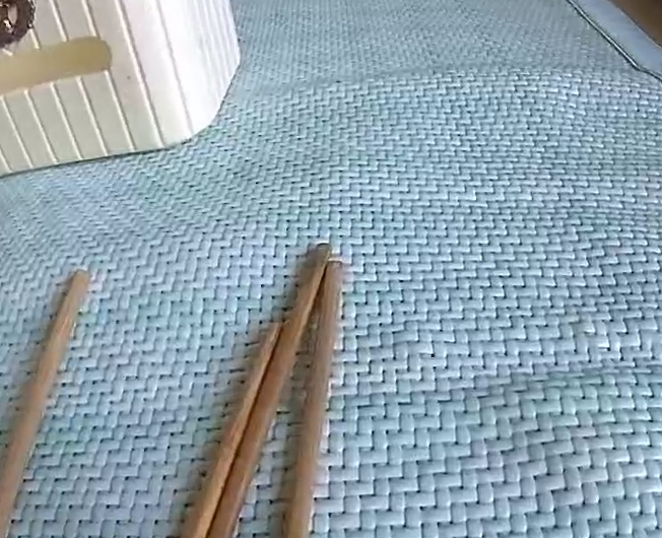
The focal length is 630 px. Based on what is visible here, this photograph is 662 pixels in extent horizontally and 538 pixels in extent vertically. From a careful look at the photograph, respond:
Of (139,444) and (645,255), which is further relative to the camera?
(645,255)

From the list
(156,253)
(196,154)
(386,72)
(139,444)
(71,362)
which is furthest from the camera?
(386,72)

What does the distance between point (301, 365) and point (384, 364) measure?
2.5cm

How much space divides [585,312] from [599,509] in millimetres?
73

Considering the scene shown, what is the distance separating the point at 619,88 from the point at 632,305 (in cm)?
16.7

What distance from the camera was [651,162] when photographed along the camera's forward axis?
0.267 metres

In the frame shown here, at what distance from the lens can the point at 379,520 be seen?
0.491ft

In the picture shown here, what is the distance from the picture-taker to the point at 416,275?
0.713 feet

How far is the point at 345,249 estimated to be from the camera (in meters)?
0.229

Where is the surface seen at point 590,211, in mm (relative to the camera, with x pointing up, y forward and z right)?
(28, 241, 105)

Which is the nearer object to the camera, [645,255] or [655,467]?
[655,467]

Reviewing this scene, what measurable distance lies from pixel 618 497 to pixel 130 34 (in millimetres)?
259

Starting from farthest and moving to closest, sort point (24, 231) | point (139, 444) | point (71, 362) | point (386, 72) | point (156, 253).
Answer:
1. point (386, 72)
2. point (24, 231)
3. point (156, 253)
4. point (71, 362)
5. point (139, 444)

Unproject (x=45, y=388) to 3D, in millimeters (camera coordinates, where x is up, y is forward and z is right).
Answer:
(-36, 190, -95)

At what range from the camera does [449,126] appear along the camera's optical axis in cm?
29.4

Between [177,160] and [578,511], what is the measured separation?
23.5 centimetres

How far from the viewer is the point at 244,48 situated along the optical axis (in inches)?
15.73

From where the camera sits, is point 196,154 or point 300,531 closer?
point 300,531

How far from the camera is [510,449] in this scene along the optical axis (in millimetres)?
161

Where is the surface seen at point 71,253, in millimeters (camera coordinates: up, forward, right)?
(10, 240, -104)

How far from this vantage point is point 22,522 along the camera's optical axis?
0.510 ft

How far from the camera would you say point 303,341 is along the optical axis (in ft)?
0.643

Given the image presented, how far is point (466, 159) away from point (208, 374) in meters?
0.151
